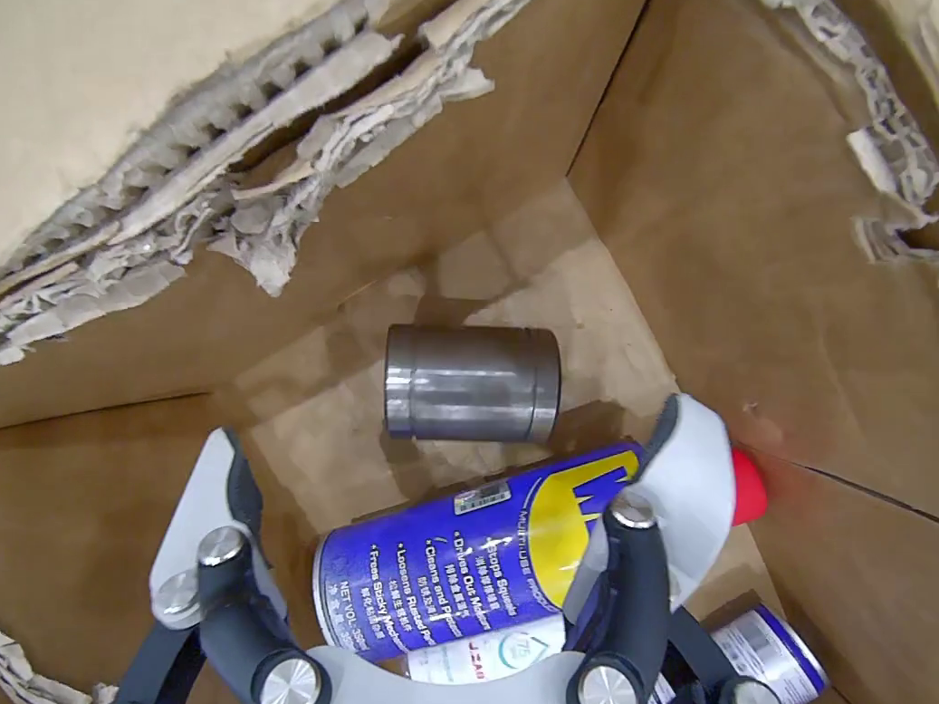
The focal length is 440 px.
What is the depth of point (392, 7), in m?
0.067
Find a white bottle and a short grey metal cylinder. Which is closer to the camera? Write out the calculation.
White bottle: at (477, 655), depth ≈ 20.3 cm
Short grey metal cylinder: at (471, 383), depth ≈ 17.7 cm
Compare the depths: 17.7 < 20.3
Closer to the camera: short grey metal cylinder
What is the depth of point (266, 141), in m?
0.078
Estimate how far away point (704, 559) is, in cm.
7.9
